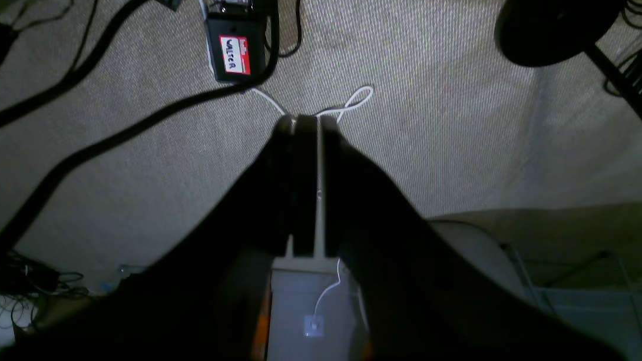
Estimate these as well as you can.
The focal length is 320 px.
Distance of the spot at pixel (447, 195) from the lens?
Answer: approximately 1.035m
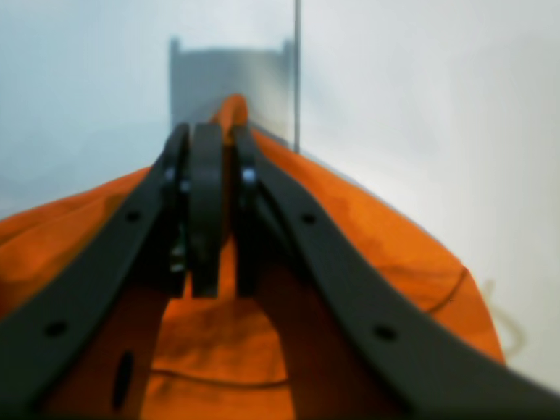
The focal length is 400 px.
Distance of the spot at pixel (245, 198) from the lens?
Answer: approximately 0.091m
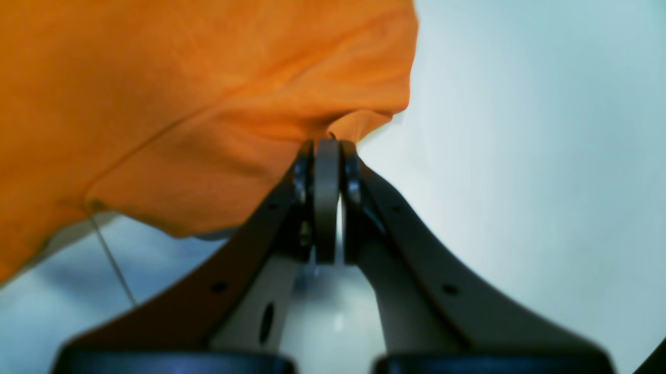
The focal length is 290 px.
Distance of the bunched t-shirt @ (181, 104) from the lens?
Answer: approximately 0.130m
